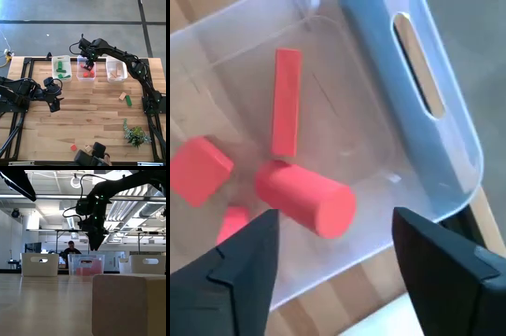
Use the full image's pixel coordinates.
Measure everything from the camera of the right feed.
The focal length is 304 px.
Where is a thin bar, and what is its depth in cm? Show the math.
Position in the image: (285, 101)
Opposite edges: (283, 156), (288, 49)
Size in the image = √((288 - 283)² + (156 - 49)²) = 107 px
Real size ≈ 6.3 cm
Distance from the camera = focal length × real size / size in the image = 304 × 6.3 / 107 = 17.9 cm
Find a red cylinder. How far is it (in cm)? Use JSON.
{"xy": [305, 198], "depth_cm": 15.7}
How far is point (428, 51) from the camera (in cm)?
14.7
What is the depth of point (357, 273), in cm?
23.7
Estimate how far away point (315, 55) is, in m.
0.208
